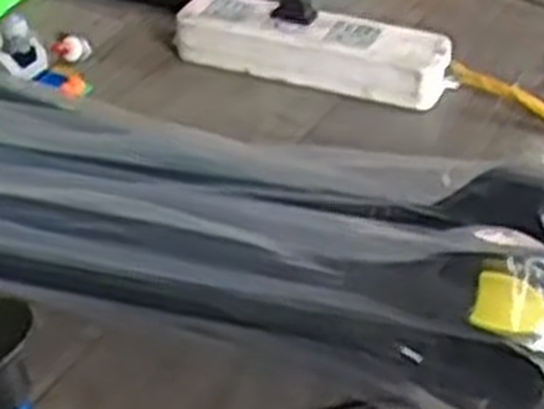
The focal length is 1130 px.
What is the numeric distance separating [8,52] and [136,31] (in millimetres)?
105

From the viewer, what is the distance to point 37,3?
767 millimetres

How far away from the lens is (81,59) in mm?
715

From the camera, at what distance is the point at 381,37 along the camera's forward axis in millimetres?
682

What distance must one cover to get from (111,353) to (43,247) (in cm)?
5.8

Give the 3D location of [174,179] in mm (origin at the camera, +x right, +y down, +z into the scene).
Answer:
(-44, -12, 530)

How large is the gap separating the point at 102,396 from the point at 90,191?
0.298ft

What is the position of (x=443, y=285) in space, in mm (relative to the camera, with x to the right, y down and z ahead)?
(67, 32, 442)

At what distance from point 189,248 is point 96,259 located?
4.2 cm

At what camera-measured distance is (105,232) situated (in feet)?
1.632

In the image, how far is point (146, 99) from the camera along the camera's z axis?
0.687 metres

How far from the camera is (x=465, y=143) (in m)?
0.647

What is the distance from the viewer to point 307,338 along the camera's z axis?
48.2 cm

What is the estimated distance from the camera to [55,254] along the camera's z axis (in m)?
0.498

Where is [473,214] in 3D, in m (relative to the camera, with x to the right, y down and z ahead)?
(0.087, 0.005, 0.483)

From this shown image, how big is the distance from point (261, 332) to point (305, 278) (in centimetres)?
3.8

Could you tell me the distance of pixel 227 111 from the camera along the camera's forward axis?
2.215 ft

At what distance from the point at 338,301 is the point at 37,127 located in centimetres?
20.6
